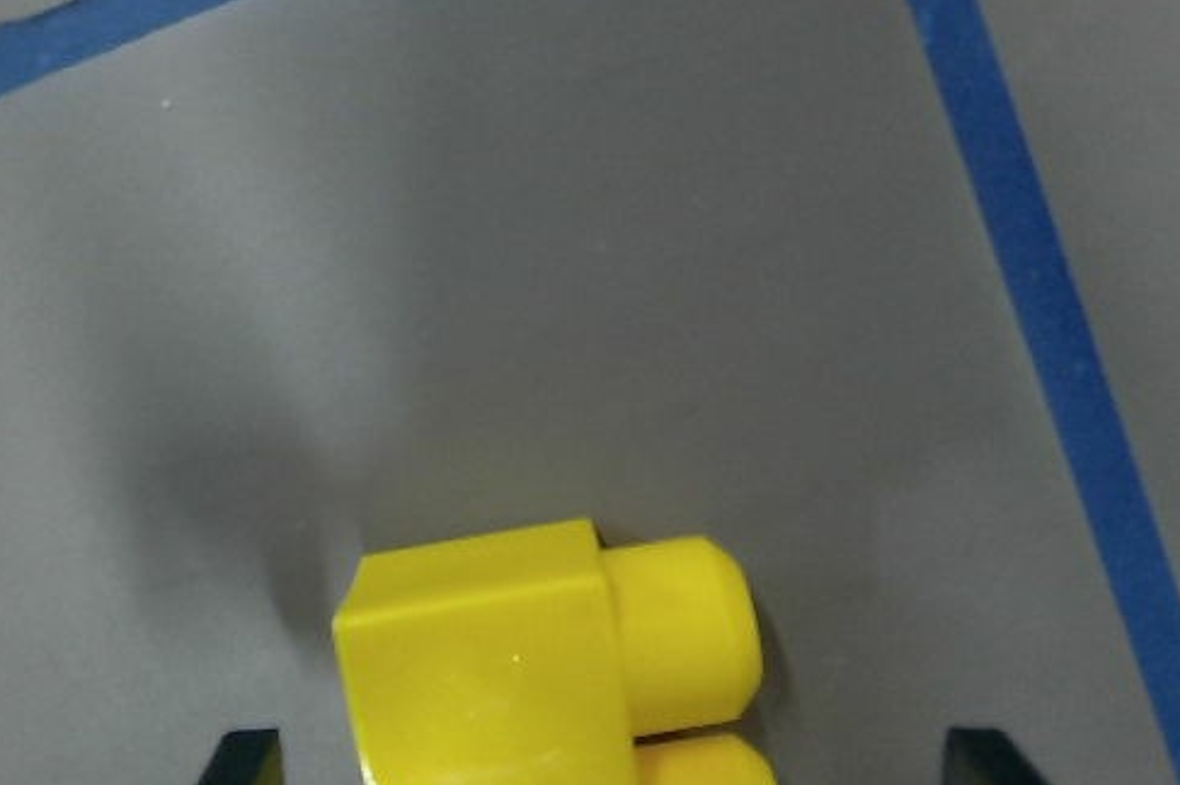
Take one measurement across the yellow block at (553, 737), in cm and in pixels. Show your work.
Real span: about 5.4 cm
Edges: (363, 765), (740, 711)
Apparent span = sqrt((740 - 363)^2 + (765 - 711)^2) = 381 px
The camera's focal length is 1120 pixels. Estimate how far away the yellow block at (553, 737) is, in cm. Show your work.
Distance from the camera = focal length * real span / apparent span = 1120 * 5.4 / 381 = 15.9 cm
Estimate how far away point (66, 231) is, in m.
0.17
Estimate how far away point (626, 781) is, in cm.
15.2
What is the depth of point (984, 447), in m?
0.18
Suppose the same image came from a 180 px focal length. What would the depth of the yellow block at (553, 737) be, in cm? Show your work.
Distance from the camera = focal length * real span / apparent span = 180 * 5.4 / 381 = 2.6 cm
